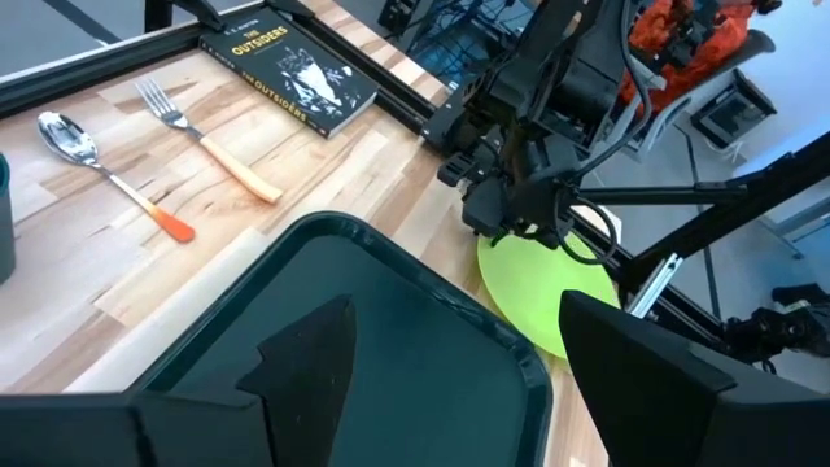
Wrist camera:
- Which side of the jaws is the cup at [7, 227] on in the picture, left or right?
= left
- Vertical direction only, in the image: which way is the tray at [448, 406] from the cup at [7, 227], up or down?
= down
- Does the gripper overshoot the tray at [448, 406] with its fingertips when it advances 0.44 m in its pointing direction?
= Yep.
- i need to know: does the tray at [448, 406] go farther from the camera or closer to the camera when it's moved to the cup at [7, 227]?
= closer
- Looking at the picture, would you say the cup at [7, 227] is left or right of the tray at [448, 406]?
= left
